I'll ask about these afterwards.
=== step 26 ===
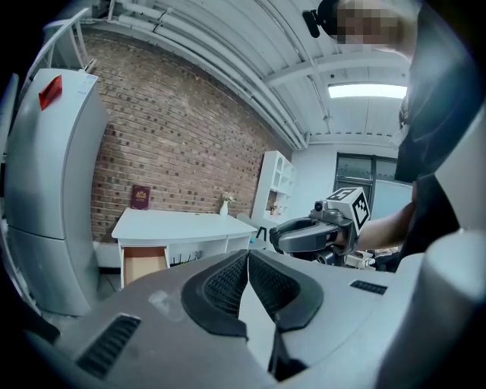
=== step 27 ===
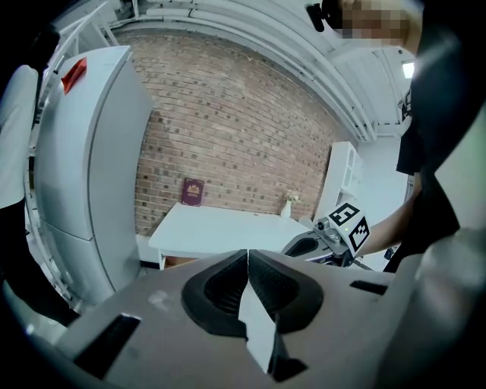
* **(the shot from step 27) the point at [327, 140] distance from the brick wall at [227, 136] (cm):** 147
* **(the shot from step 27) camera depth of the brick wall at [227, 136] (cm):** 92
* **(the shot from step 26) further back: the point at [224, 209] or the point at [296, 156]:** point at [296, 156]
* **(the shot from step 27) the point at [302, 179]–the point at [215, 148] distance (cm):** 108
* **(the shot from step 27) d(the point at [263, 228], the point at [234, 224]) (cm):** 22
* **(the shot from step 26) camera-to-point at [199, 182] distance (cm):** 129
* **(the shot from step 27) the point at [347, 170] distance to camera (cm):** 124
